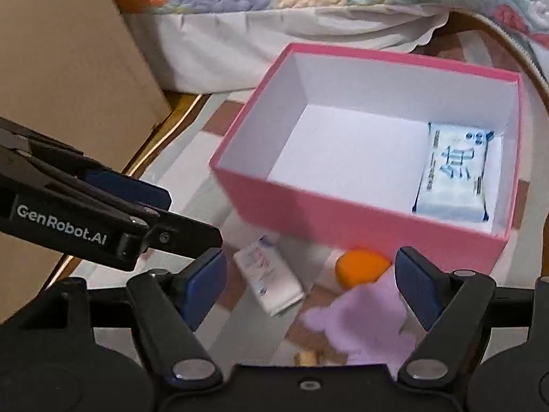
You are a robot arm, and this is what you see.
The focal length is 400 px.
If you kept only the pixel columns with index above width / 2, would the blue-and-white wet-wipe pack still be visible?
Yes.
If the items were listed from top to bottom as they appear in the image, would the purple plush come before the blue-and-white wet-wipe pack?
No.
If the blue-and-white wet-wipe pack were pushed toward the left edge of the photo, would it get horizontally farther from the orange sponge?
No.
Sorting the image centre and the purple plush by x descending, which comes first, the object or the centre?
The object.
